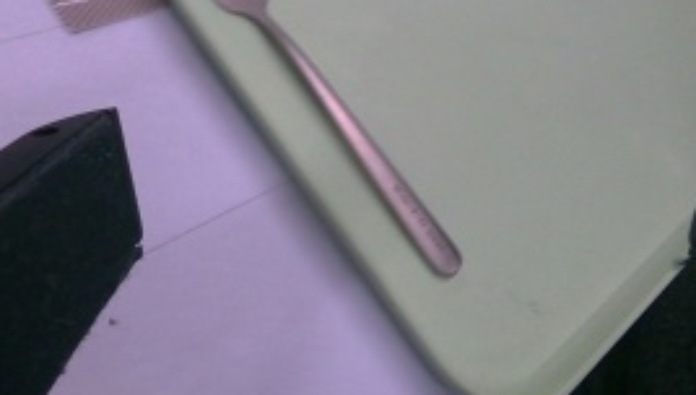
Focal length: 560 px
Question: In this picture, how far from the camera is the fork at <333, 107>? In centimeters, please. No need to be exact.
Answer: Roughly 22 cm.

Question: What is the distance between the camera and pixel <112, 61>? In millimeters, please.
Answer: Approximately 205 mm.

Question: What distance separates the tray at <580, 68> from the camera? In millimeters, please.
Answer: It's about 278 mm away.

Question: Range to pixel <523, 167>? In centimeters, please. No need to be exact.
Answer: I'd estimate 24 cm.

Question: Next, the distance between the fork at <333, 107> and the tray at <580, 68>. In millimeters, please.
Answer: Estimated: 140 mm.

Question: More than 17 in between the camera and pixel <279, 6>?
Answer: Nope

